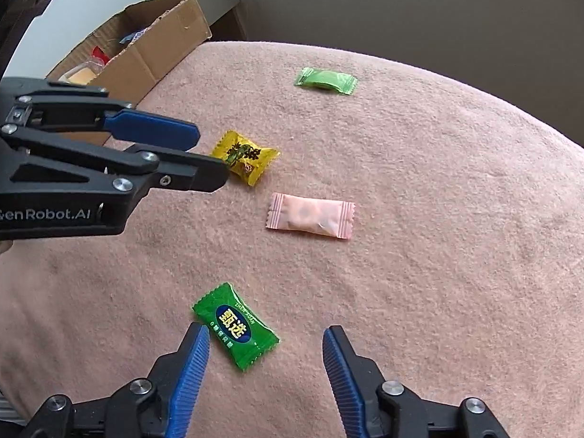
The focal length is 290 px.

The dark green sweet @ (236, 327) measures 2 cm across.
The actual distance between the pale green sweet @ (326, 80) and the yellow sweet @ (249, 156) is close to 9 cm.
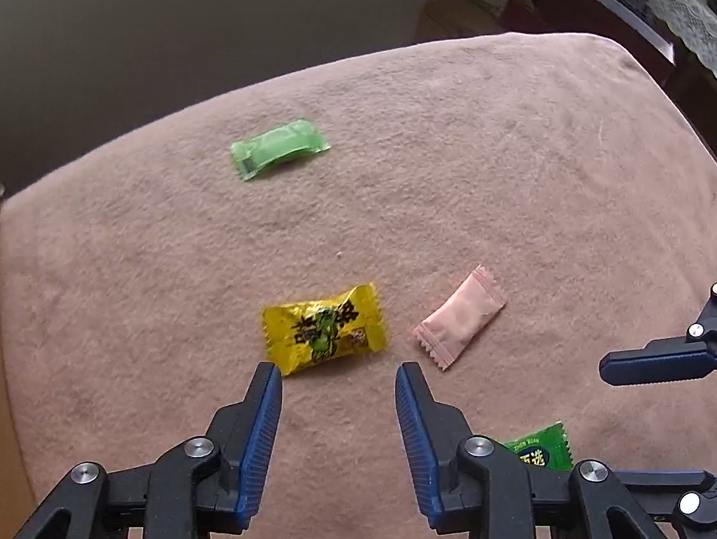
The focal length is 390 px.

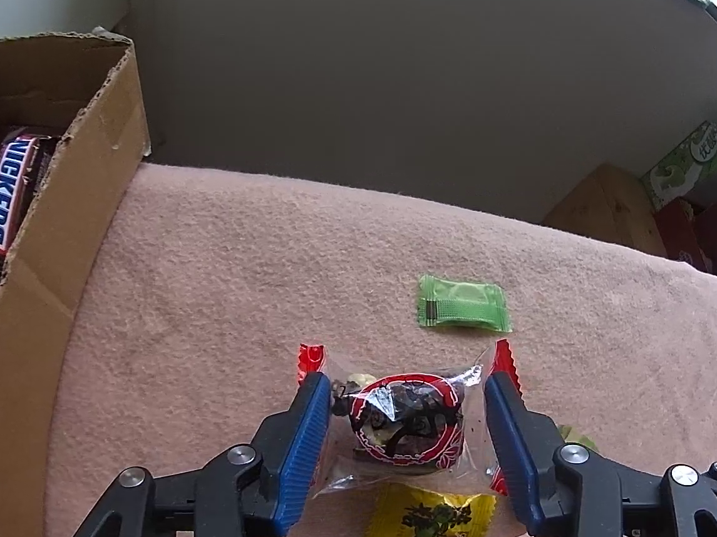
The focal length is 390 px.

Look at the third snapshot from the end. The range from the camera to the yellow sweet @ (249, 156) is 18 cm.
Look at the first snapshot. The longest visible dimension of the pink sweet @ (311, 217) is 5 cm.
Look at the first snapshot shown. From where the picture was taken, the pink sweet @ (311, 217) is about 16 cm away.
